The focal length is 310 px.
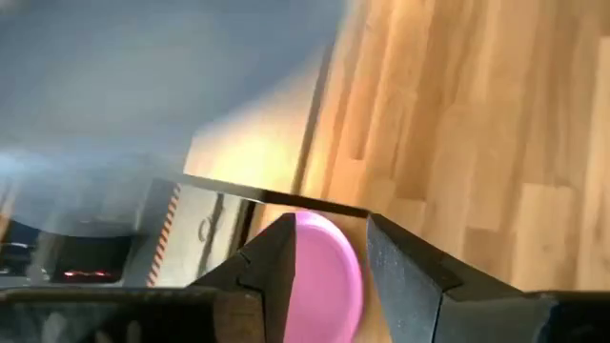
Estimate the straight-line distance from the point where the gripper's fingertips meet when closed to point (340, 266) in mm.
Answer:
295

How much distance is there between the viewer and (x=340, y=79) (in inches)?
18.83

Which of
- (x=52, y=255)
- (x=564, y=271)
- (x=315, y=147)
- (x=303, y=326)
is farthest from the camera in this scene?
(x=52, y=255)

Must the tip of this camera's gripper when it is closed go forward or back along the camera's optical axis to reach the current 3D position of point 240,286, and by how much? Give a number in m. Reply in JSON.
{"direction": "back", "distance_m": 0.051}

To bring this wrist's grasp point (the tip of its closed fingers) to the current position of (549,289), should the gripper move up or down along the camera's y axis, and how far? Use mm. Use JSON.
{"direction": "down", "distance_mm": 79}

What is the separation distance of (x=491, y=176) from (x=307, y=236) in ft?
0.78

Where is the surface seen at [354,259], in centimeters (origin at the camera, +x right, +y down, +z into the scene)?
(5.4, 9.8, 35.5)

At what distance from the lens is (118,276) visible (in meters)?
2.63

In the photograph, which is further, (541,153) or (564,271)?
(541,153)

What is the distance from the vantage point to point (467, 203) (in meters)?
0.32

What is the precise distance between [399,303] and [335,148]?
1.241ft

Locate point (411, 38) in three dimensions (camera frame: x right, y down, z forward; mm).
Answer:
(142, -185, 418)

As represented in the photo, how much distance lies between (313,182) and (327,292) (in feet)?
0.51

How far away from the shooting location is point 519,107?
0.31 metres

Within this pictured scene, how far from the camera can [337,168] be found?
43.7 cm

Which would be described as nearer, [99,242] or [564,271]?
[564,271]

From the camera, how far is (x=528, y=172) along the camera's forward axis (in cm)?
29.2

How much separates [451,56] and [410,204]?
0.616ft

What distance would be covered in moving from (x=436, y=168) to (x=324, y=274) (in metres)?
0.19

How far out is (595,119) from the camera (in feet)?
0.89

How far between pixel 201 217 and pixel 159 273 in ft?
1.91

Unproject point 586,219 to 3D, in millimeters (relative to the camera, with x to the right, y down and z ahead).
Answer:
(235, 38, 256)

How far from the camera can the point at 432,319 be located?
6.3cm

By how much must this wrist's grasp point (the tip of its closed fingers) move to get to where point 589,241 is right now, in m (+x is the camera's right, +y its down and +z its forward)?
(0.223, 0.037, 0.142)

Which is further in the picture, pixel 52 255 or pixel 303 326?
pixel 52 255

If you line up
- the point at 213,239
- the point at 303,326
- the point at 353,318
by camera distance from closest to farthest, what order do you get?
the point at 353,318, the point at 303,326, the point at 213,239

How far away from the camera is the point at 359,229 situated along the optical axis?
388 mm
